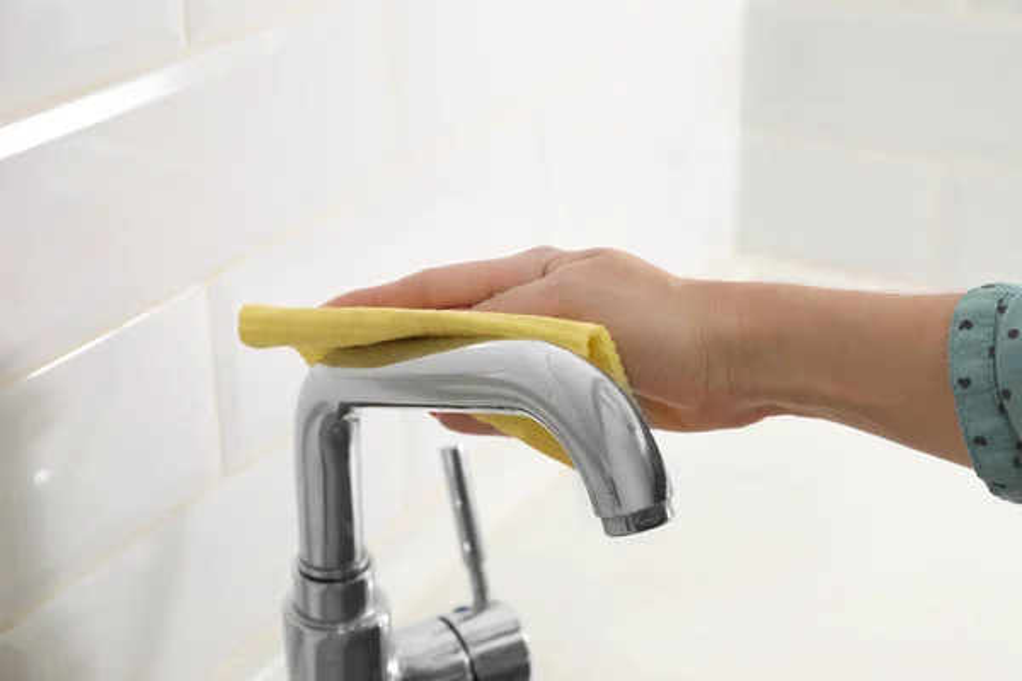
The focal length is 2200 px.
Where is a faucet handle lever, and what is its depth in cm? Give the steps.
Pixel: (465, 521)
Edges: (452, 445), (482, 608)
Size in pixels = sqrt((482 - 452)^2 + (608 - 445)^2) = 166 px
Real size: about 7.0 cm
Depth = focal length * real size / size in pixels = 2200 * 7.0 / 166 = 92.8 cm
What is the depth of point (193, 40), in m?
0.896
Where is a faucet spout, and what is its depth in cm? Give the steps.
Pixel: (477, 392)
Edges: (297, 446), (644, 423)
Size in pixels = sqrt((644 - 297)^2 + (446 - 423)^2) = 348 px
Real size: about 12.2 cm
Depth = focal length * real size / size in pixels = 2200 * 12.2 / 348 = 77.1 cm
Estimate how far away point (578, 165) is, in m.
1.210
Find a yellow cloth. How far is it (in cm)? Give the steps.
Pixel: (419, 339)
Edges: (239, 319), (624, 373)
Size in pixels = sqrt((624 - 239)^2 + (373 - 319)^2) = 389 px
Real size: about 14.3 cm
Depth = focal length * real size / size in pixels = 2200 * 14.3 / 389 = 80.9 cm
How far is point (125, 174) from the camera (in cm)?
87.0
